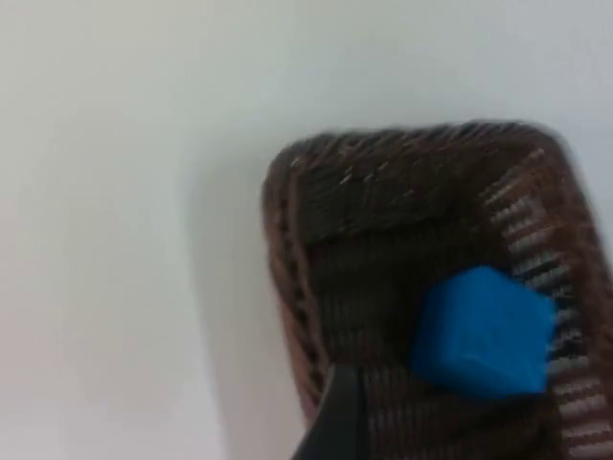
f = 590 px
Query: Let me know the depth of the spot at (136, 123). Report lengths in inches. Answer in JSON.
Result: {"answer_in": 12.8}
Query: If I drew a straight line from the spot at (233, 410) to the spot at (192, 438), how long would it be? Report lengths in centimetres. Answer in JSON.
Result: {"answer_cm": 2.3}
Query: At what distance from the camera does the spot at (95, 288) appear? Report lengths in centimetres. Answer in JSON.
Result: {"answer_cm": 29.6}
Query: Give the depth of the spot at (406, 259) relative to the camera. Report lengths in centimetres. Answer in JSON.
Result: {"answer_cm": 34.7}
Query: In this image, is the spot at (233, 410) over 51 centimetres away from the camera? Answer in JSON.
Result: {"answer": false}
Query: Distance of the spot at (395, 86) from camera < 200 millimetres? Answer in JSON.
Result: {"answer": false}
